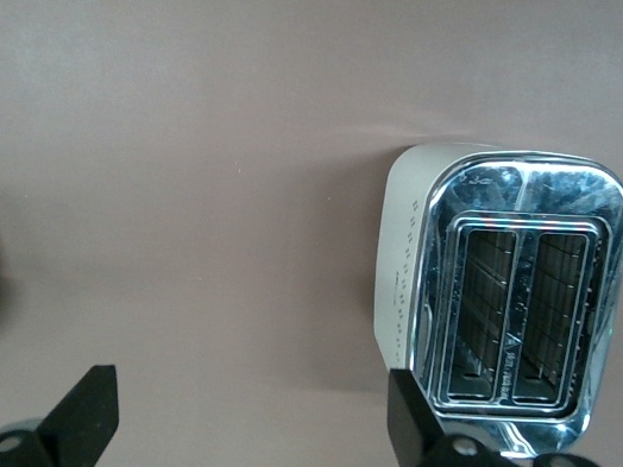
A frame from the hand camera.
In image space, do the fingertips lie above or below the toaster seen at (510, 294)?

Below

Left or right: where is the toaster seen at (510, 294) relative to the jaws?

right

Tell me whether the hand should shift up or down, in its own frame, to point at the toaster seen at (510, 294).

Down

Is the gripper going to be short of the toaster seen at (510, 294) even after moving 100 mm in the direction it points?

Yes

